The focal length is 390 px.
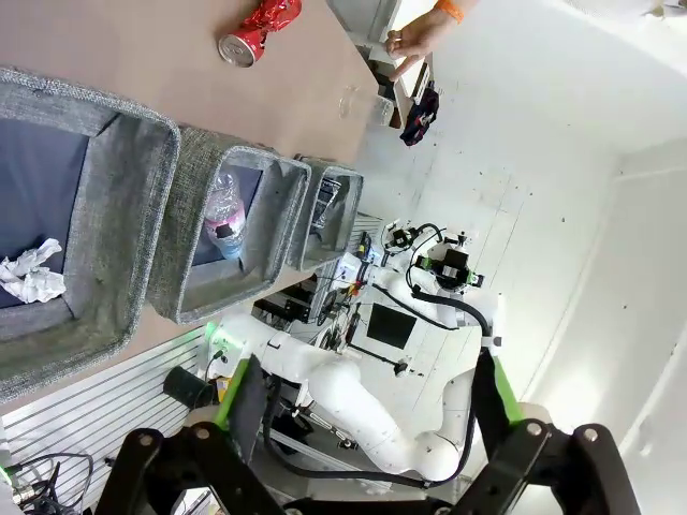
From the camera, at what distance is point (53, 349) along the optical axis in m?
0.273

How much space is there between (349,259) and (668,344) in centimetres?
218.1

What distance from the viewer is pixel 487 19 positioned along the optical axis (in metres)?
2.027

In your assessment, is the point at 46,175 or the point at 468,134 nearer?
the point at 46,175

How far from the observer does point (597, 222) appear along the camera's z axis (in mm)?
3317

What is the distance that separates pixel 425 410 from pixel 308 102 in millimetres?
3786

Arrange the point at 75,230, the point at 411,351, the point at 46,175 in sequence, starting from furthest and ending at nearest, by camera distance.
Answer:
the point at 411,351 > the point at 75,230 > the point at 46,175

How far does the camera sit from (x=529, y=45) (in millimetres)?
2129

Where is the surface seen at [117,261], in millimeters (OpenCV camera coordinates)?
(-222, -2, 332)

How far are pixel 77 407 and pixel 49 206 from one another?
0.476 meters

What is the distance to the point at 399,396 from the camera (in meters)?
3.890

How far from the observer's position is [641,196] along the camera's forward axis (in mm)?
2755

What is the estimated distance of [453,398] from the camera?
911mm

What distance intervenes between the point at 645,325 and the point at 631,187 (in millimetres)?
1487

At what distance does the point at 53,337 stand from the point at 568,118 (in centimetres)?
384.0

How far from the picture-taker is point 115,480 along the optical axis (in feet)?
0.238

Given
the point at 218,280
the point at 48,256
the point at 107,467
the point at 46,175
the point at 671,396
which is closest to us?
the point at 46,175

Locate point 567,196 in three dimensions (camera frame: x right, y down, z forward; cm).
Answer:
(214.5, -64.5, 335.3)

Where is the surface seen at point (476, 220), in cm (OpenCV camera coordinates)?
(122.3, -40.4, 355.6)

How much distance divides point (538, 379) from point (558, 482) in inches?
159.61

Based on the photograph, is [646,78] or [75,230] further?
[646,78]

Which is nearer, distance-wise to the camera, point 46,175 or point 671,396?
point 46,175

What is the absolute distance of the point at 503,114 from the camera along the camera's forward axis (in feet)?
11.011
